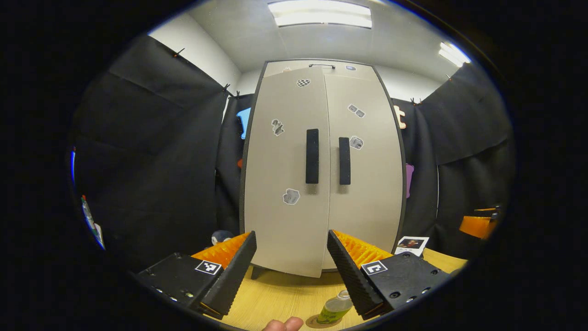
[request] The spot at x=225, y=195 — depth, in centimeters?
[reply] 102.1 cm, roughly.
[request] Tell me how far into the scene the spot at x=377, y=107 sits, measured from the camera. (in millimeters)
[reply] I'd say 424 mm.
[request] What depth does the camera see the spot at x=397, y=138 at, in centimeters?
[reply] Maybe 40.0 cm.
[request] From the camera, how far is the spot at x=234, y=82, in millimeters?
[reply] Its depth is about 1818 mm.
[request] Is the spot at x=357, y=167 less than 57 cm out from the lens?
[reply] yes
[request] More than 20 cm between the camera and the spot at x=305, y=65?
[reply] yes
